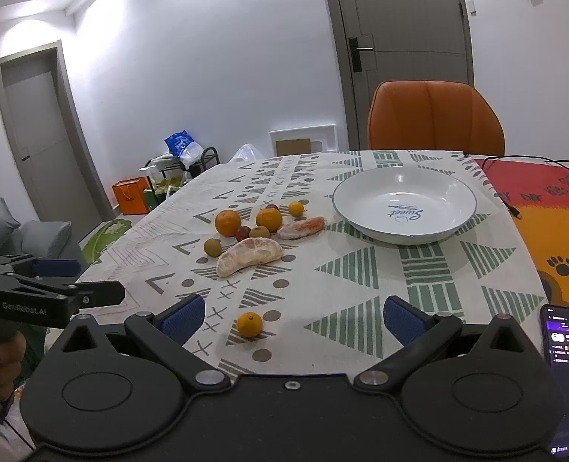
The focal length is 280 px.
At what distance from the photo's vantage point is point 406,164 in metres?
0.525

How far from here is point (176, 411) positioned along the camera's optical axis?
44mm

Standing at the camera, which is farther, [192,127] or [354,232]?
[192,127]

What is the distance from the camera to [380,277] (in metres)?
0.293

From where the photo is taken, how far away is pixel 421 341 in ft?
0.228

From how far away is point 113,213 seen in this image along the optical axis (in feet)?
8.514

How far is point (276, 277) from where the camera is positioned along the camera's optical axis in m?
0.327

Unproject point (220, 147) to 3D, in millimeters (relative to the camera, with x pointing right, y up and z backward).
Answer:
(-498, 647, -2064)

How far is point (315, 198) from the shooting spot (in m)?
0.467

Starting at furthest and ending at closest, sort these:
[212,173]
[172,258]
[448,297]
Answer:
[212,173]
[172,258]
[448,297]

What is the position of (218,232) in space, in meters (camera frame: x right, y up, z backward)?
(-0.108, -0.002, -0.449)

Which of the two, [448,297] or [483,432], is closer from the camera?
[483,432]

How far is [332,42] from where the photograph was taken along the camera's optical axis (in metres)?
1.449

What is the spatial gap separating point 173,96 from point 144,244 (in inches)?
75.81

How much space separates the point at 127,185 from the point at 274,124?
5.069 feet

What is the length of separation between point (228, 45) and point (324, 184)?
1682 mm

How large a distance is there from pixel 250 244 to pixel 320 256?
0.305 feet

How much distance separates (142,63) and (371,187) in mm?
2304

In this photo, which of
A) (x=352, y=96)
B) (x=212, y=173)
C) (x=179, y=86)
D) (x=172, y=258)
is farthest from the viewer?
(x=179, y=86)

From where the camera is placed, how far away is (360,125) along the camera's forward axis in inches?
67.30

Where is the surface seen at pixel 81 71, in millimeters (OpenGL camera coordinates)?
(-2057, 1587, -1895)

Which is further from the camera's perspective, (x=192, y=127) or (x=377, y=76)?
(x=192, y=127)

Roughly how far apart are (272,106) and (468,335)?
6.376ft
